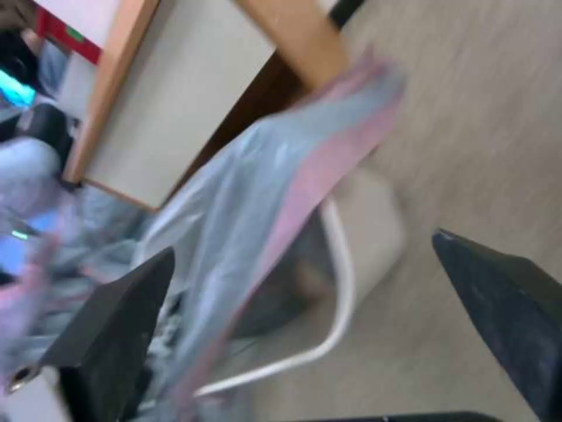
Prompt: camera to the spot at pixel (322, 388) longer than camera to the spot at pixel (150, 40)? True or false?
Response: True

Prompt: How far back from the lens is the spot at pixel (548, 70), in centimeters?
Response: 42.9 centimetres

Prompt: Please compute the straight-line distance between the spot at pixel (395, 385) and the spot at pixel (424, 278). Answer in centimeters.
Response: 14.0 centimetres

Prompt: What is the depth value of the spot at pixel (424, 278), in centimeters?
Response: 47.3 centimetres

